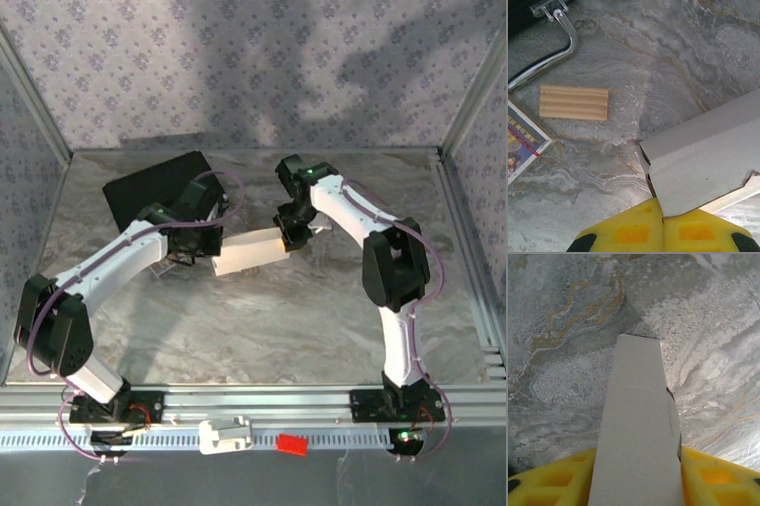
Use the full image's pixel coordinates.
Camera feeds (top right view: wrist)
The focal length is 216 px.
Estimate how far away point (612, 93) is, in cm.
21.4
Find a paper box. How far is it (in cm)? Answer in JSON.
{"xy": [744, 147], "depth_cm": 9.0}
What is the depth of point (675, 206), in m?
0.080
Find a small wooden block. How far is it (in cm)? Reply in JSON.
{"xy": [574, 102], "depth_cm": 19.5}
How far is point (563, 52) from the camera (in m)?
0.198
